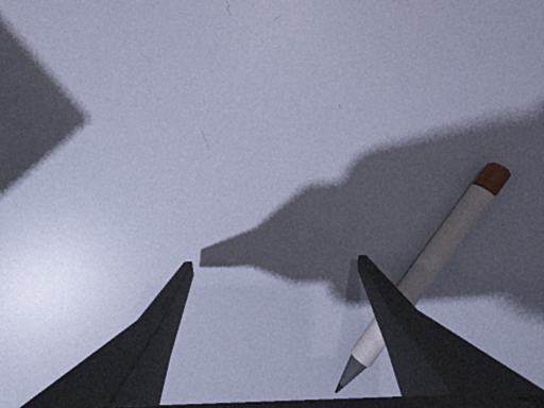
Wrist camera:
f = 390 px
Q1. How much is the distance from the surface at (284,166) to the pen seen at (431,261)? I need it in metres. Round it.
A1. They're about 0.07 m apart.

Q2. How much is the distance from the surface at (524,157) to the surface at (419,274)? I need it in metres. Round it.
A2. They're about 0.06 m apart.

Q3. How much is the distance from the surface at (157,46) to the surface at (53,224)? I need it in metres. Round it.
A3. They're about 0.08 m apart.

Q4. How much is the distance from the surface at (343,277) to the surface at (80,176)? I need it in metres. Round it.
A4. They're about 0.11 m apart.

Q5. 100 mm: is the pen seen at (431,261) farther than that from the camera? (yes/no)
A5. yes

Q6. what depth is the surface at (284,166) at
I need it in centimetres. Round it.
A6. Approximately 15 cm.

